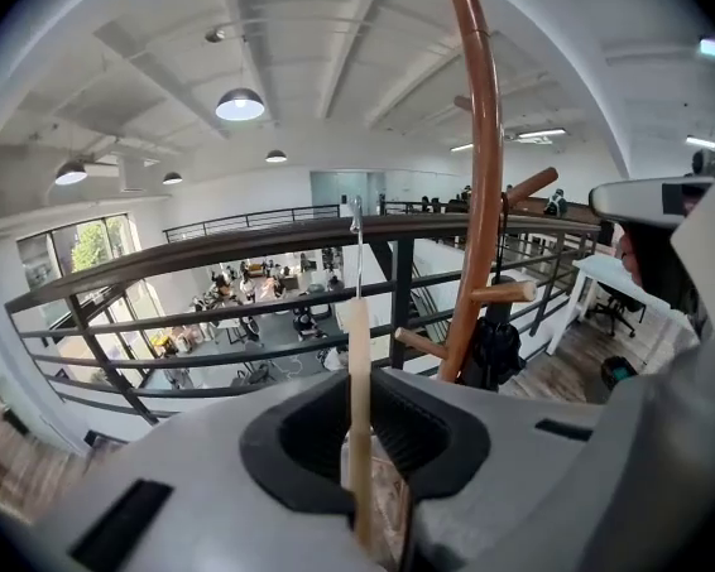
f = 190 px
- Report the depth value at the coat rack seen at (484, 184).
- about 15.8 cm
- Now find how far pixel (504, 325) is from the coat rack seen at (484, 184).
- about 19.9 cm
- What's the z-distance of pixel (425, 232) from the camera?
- about 56.2 cm
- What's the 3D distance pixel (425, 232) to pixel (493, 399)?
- about 56.1 cm
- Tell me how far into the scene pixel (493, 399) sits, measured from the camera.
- about 6.5 cm
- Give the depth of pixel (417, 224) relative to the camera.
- about 54.4 cm
